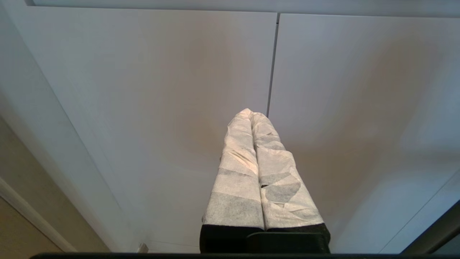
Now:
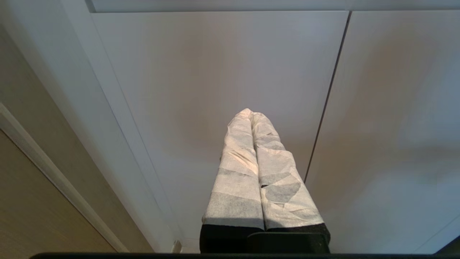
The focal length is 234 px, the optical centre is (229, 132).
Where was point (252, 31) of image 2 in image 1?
[190, 30]
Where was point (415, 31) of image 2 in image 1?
[346, 36]
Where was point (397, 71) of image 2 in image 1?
[334, 75]
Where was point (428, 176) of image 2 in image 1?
[378, 183]
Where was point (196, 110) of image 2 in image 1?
[146, 109]
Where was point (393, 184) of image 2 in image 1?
[346, 190]
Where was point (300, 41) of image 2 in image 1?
[238, 41]
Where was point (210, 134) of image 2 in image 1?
[163, 133]
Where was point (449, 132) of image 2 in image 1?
[391, 138]
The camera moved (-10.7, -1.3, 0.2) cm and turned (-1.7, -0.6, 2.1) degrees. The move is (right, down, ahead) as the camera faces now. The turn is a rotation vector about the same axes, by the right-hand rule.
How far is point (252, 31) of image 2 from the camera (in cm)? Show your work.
Match in image 1: (190, 30)
Lens distortion: small
Without the rotation = (190, 30) rotated by (1.7, 0.6, -2.1) degrees = (188, 23)
Parallax in x = 188 − 252 = -64 px
Pixels from centre = 188 − 229 = -41 px
Depth = (focal length × move right − pixels from centre × move ahead) / parallax = (234 × (-10.7) − (-41) × 0.2) / (-64) = (-2503.8 − (-8.2)) / (-64) = -2495.6 / (-64) = 39.0 cm
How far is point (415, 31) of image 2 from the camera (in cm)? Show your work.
Match in image 1: (346, 36)
Lens distortion: small
Without the rotation = (346, 36) rotated by (1.7, 0.6, -2.1) degrees = (347, 23)
Parallax in x = 347 − 415 = -68 px
Pixels from centre = 347 − 229 = 118 px
Depth = (focal length × move right − pixels from centre × move ahead) / parallax = (234 × (-10.7) − 118 × 0.2) / (-68) = (-2503.8 − 23.6) / (-68) = -2527.4 / (-68) = 37.2 cm
